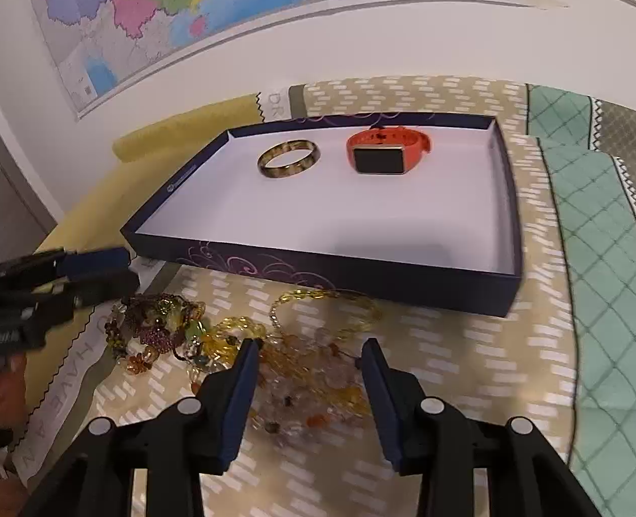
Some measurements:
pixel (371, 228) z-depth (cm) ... 20.5
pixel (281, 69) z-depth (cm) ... 36.6
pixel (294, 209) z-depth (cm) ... 24.1
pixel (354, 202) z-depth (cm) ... 22.8
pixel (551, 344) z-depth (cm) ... 11.7
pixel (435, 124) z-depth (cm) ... 25.1
